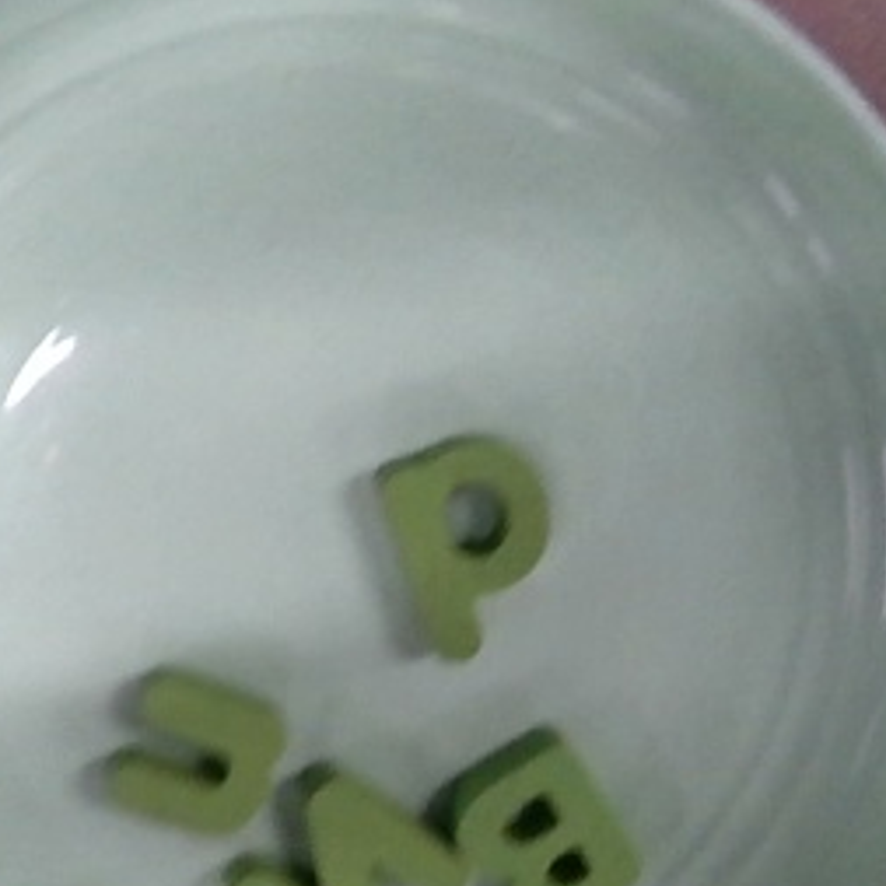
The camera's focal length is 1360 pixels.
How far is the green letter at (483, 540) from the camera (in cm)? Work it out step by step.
Real size ≈ 2.4 cm
Endpoints: (405, 566), (548, 520)
Size in pixels = sqrt((548 - 405)^2 + (566 - 520)^2) = 150 px
Depth = focal length * real size / size in pixels = 1360 * 2.4 / 150 = 21.8 cm
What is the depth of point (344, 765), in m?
0.226
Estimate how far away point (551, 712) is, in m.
0.227
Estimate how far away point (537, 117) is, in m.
0.198
